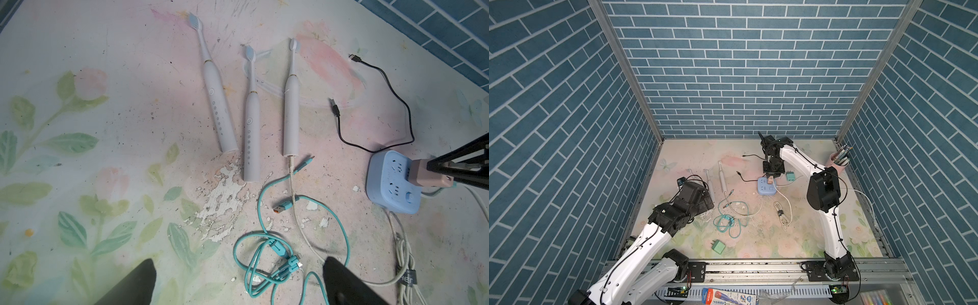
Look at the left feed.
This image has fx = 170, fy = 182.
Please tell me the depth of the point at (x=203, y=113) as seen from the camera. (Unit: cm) 26.6 cm.
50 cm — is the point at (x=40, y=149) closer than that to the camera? Yes.
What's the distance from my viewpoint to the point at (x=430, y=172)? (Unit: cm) 27.5 cm.
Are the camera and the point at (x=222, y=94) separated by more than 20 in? No.
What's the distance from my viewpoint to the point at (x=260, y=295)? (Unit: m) 0.250 m.
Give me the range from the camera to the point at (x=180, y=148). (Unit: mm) 249 mm.
